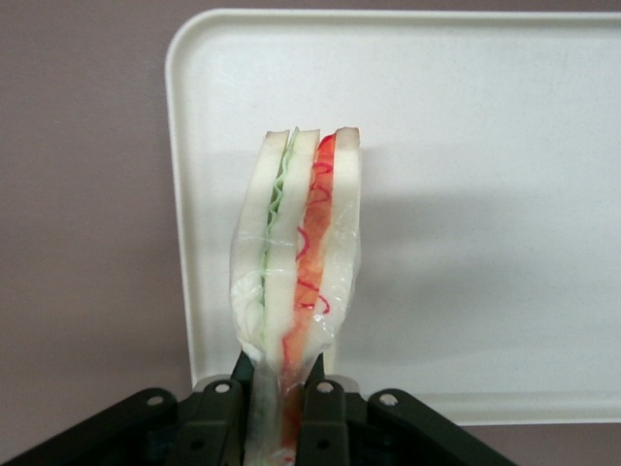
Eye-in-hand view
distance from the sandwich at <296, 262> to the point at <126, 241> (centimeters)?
15.6 centimeters
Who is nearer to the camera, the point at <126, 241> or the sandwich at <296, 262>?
The sandwich at <296, 262>
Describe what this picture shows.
A black gripper holds a wrapped sandwich with green and red-orange filling layers over a white tray on a brownish surface.
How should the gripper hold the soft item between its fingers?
Hold it gently so that it doesn't get squashed.
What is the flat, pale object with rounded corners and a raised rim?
A white tray
